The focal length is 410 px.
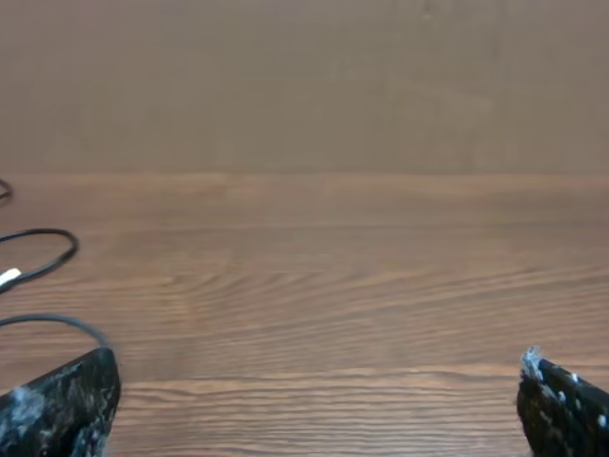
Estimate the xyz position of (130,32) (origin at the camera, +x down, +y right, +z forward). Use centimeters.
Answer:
(-24.5, -21.7, 52.3)

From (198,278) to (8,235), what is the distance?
0.234 metres

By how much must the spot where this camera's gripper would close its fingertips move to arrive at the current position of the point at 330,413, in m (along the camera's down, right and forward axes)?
(0.089, 0.014, 0.178)

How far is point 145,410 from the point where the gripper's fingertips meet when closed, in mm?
227

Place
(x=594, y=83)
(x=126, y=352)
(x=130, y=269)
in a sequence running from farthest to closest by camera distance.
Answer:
1. (x=594, y=83)
2. (x=130, y=269)
3. (x=126, y=352)

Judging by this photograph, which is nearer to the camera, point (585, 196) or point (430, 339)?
point (430, 339)

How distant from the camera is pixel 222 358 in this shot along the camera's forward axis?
1.029 feet

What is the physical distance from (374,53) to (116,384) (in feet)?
1.804

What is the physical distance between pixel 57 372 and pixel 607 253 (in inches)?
20.98

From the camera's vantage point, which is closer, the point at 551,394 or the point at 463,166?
the point at 551,394

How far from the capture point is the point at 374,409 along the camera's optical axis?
0.276 metres

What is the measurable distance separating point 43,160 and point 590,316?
2.281ft

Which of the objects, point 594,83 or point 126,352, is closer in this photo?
point 126,352

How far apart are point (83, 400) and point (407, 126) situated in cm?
59.1

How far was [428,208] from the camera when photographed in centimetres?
53.4

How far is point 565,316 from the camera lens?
35.6 cm

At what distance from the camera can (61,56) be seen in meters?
0.531

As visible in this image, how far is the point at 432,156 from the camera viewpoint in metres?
0.635

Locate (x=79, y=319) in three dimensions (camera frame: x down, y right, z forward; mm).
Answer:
(75, -186, 348)

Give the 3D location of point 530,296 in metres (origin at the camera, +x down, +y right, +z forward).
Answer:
(0.065, 0.216, 0.380)

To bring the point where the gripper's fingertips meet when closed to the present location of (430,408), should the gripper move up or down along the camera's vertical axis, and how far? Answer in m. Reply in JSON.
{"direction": "down", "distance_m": 0.089}

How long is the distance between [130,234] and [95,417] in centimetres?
40.8

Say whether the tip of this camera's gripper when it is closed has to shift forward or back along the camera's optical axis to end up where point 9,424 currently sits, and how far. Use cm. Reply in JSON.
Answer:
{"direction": "back", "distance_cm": 3.0}

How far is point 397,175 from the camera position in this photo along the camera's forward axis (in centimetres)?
62.4

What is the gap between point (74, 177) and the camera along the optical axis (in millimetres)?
599

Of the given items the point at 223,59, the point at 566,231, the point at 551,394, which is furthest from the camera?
the point at 223,59

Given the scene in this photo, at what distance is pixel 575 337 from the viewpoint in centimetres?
33.4
